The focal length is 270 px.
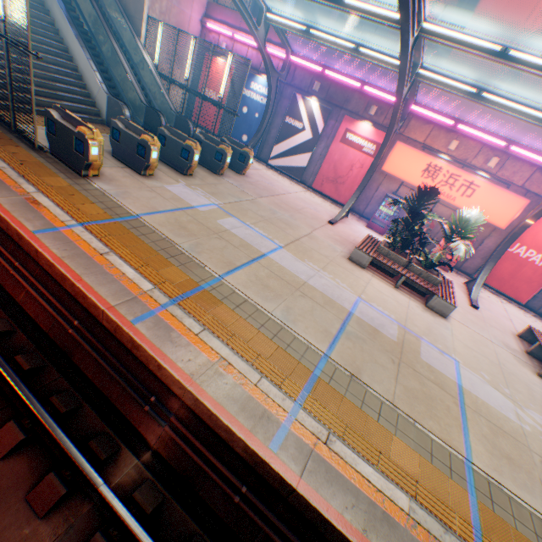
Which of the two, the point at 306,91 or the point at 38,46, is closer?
the point at 38,46

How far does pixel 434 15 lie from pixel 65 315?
41.2 meters

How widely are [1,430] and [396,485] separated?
5.73 meters

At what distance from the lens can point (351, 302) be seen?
794 centimetres

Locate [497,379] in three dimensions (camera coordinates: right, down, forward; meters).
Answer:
(6.31, 3.03, 7.54)

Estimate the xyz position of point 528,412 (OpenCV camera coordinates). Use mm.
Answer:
(6497, 3574, 6828)

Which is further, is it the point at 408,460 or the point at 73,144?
the point at 73,144

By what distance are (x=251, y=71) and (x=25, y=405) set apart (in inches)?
780

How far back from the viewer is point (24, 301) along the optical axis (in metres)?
5.46

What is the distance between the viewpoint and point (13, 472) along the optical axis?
3570mm

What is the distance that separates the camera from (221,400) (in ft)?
13.5

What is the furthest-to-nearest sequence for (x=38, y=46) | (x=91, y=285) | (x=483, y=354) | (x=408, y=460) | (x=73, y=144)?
(x=38, y=46), (x=483, y=354), (x=73, y=144), (x=91, y=285), (x=408, y=460)

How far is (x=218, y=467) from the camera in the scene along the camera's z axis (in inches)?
161

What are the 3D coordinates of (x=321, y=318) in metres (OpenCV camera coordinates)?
(1.25, 1.19, 6.72)

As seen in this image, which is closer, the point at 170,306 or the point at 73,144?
the point at 170,306

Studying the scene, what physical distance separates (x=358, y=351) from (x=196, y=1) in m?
22.2

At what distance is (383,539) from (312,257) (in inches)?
283

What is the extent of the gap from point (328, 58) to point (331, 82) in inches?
48.7

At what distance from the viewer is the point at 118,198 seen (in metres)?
7.72

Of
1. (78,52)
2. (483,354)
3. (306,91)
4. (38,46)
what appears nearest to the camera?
(483,354)

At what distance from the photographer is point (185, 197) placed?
31.1ft

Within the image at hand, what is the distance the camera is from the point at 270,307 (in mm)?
6312

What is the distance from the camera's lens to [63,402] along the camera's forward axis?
427 cm
